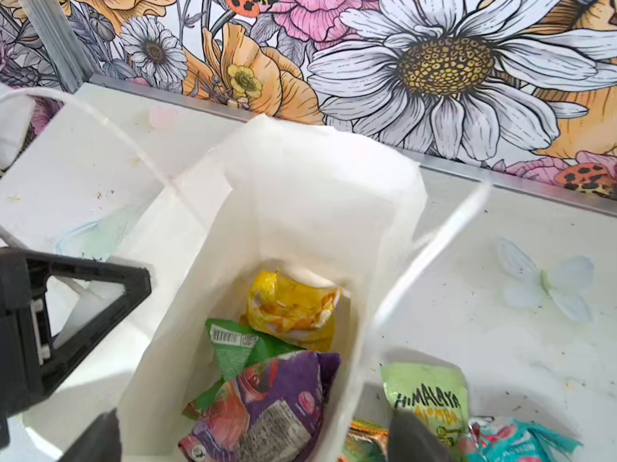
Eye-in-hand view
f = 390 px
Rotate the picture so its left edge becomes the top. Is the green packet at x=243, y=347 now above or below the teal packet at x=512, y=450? above
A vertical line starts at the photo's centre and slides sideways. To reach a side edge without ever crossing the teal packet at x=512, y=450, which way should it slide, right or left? left
